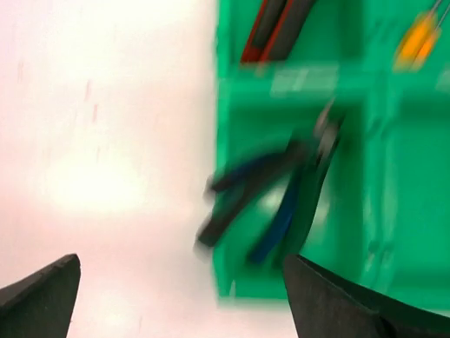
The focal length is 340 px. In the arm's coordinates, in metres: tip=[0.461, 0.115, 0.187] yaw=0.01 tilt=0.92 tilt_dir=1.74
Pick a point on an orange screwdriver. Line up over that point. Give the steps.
Orange screwdriver: at (419, 39)
Going straight down, the gripper lands at: (210, 251)
Offset right in the image ≈ 0.180 m
Offset up in the image ≈ 0.184 m
Image right, in the arm's axes = (cos(yaw), sin(yaw)) = (cos(0.01), sin(0.01)) = (1.000, 0.010)
Image up, in the arm's axes = (-sin(yaw), cos(yaw)) = (-0.010, 1.000)
Move = offset right · image right + offset up · image up = 0.180 · (1.000, 0.010) + 0.184 · (-0.010, 1.000) = (0.178, 0.186) m
New position = tip + move = (0.461, 0.115) + (0.178, 0.186) = (0.639, 0.301) m
Length of the move = √(0.178² + 0.186²) = 0.257 m
Lined up to begin with (within 0.02 m)? 0.257 ≥ 0.02, so no
